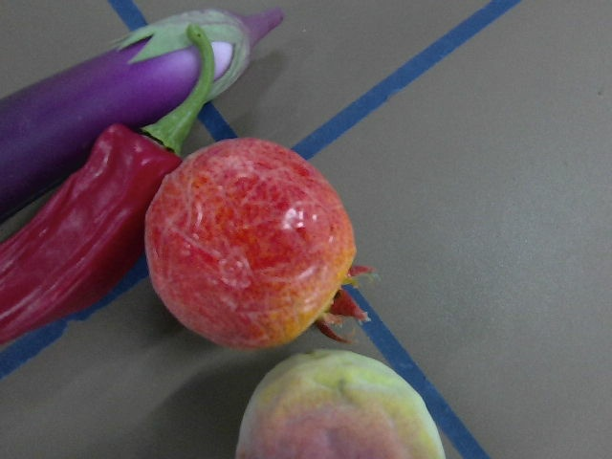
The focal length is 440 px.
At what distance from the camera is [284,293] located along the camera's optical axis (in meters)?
0.138

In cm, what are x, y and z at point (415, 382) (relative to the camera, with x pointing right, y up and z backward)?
(5.1, -7.2, -20.6)

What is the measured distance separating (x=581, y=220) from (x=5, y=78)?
295 millimetres

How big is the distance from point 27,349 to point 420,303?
0.175m

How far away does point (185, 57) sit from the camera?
0.183 m

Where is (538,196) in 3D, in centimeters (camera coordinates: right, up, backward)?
(12.3, 1.7, -23.2)

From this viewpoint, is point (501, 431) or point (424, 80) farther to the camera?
point (424, 80)

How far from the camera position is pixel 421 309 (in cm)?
21.2

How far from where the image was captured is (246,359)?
0.197 m

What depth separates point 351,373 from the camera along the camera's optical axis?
150 millimetres

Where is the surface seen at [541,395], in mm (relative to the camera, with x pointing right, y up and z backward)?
(114, -81, -213)

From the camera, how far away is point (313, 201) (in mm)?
144

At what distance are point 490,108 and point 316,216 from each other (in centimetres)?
14.8

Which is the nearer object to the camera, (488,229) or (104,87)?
(104,87)

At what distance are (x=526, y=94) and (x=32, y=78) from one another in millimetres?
253

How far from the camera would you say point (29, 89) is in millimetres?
177

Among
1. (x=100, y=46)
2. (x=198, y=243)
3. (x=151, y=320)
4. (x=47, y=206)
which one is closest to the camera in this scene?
(x=198, y=243)

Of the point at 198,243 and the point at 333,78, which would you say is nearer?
the point at 198,243

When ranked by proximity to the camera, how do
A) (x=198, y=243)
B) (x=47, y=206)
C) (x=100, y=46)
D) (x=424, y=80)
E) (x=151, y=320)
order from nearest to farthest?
(x=198, y=243), (x=47, y=206), (x=151, y=320), (x=100, y=46), (x=424, y=80)

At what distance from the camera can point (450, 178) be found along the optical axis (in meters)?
0.227

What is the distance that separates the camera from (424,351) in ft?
0.685
